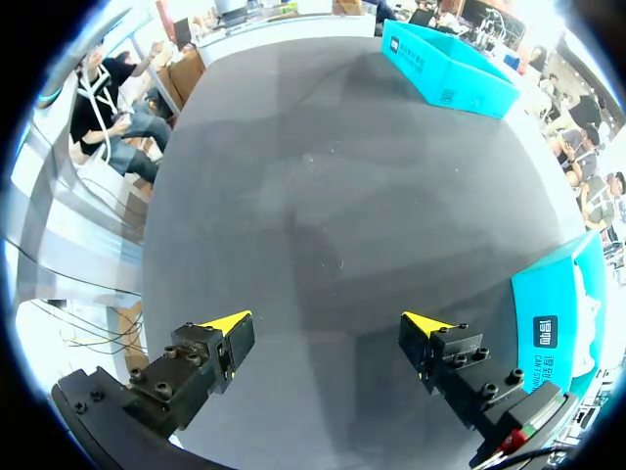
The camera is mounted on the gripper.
**How far off is the surface at (445,297) from whoever took this picture?
A. 25 centimetres
B. 12 centimetres**
A

**Need the farther of the surface at (253,223) and the surface at (401,111) from the camera.
A. the surface at (253,223)
B. the surface at (401,111)**
B

**Which has the larger distance to the camera, the surface at (207,336) or the surface at (172,189)?
A. the surface at (172,189)
B. the surface at (207,336)**
A

**What's the camera depth reading for the surface at (409,127)?
A. 18 centimetres
B. 34 centimetres**
B

